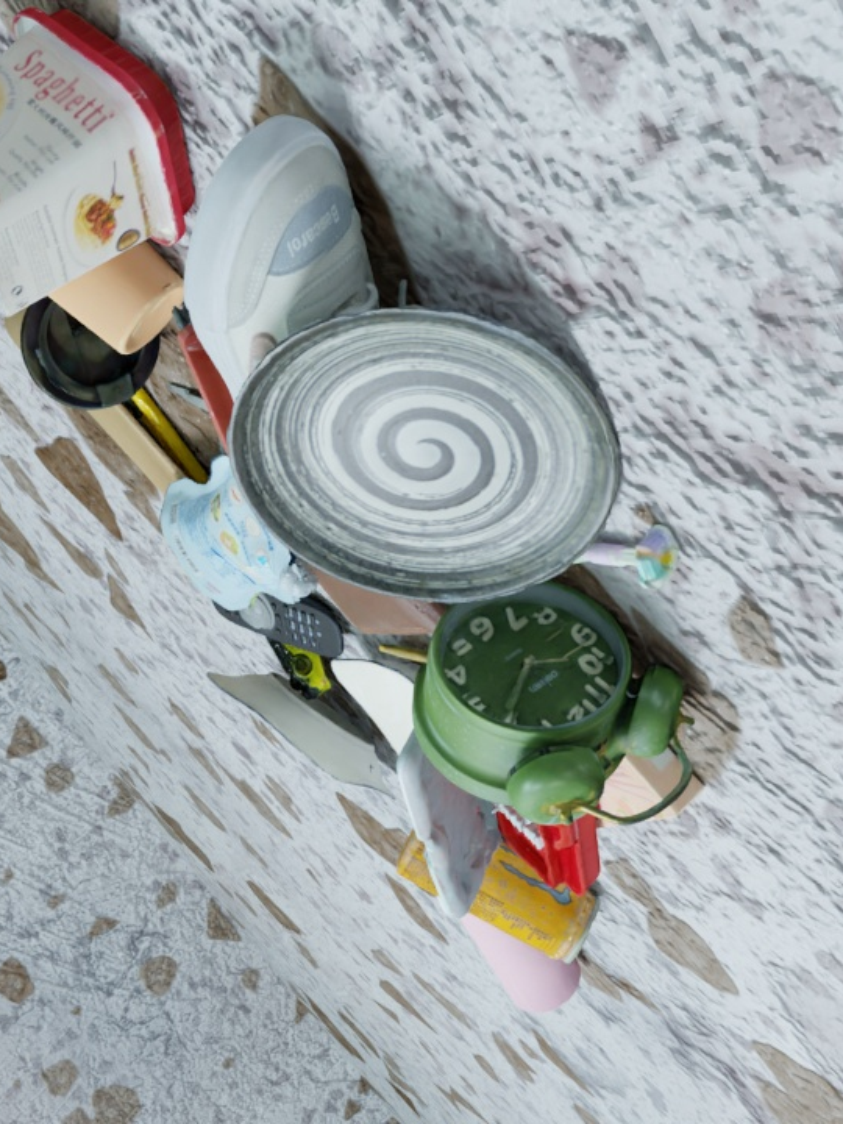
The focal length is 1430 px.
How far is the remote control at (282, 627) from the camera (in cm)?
112.5
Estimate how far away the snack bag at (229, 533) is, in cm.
99.2
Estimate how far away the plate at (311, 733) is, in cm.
122.3
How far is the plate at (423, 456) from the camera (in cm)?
65.6
